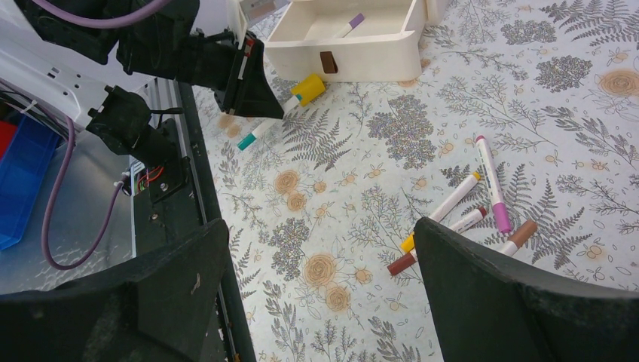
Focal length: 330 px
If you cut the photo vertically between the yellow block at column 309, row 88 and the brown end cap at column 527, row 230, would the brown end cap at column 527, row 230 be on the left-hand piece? No
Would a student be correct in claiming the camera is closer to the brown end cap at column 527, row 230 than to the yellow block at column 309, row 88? Yes
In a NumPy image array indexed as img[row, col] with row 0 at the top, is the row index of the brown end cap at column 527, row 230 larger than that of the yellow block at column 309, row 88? Yes
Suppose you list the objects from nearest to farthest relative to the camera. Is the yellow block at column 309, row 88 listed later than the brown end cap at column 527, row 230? Yes
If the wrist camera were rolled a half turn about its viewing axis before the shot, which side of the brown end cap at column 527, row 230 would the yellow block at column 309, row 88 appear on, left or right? Right
